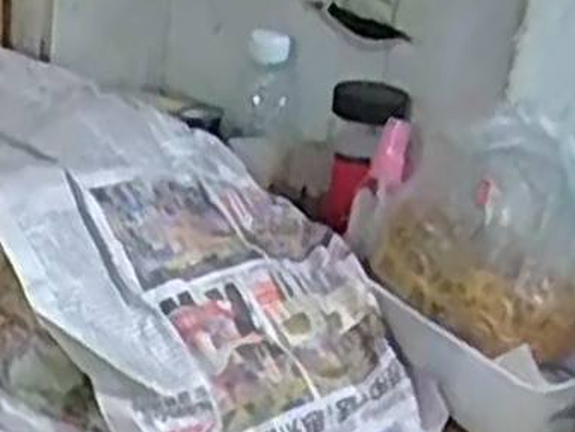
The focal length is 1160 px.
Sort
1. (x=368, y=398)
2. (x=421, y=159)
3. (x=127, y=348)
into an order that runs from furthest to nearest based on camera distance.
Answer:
(x=421, y=159) > (x=368, y=398) > (x=127, y=348)

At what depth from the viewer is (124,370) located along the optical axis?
623 mm

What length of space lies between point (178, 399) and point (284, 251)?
15.3 centimetres

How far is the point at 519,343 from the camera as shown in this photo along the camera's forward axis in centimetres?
69.7

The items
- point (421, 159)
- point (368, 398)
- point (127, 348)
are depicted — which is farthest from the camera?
point (421, 159)

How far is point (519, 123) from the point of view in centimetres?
71.0

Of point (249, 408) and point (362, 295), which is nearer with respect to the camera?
point (249, 408)

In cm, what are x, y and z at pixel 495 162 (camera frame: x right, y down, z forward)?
(12.8, -3.3, 72.3)

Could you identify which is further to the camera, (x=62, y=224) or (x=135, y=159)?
(x=135, y=159)

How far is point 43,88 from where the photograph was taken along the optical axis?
30.59 inches

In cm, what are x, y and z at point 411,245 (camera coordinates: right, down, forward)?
(7.8, 1.9, 73.9)

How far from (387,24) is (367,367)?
25.0 centimetres

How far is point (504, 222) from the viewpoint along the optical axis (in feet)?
2.388

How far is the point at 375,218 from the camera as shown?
0.780 meters

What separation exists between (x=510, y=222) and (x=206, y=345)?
0.210 metres

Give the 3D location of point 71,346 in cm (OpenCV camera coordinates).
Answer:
(-11.8, 7.2, 62.8)

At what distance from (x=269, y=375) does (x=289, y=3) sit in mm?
324

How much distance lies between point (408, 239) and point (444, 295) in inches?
1.97

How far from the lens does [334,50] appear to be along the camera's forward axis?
84.4 centimetres

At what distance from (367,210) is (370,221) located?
0.012 meters

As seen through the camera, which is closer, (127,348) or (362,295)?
(127,348)

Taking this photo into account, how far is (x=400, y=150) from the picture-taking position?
2.586 ft

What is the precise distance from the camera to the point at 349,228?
79.9 cm
